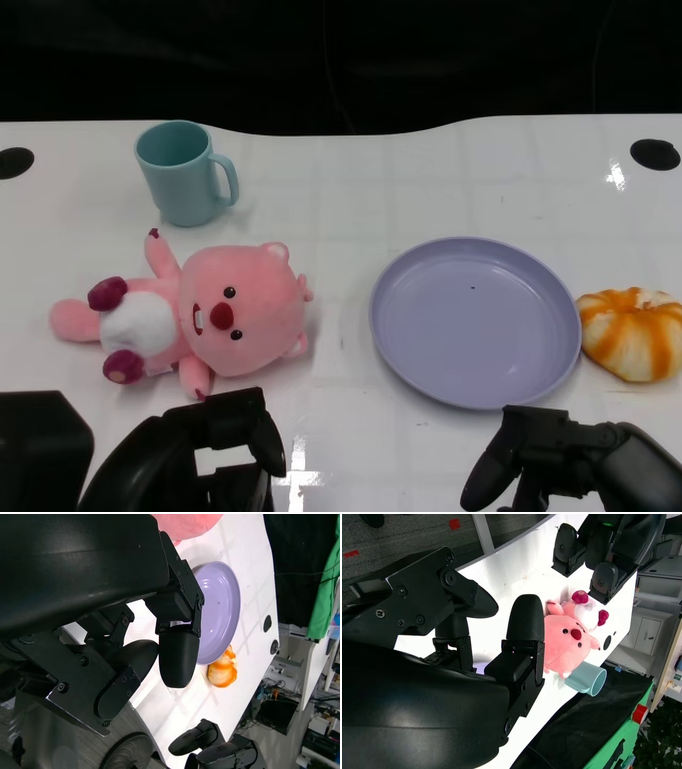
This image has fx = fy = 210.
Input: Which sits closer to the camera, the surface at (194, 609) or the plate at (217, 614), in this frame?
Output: the surface at (194, 609)
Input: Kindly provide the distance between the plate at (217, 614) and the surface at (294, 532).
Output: 22.9 in
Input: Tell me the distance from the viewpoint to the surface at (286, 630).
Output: 42.6 in
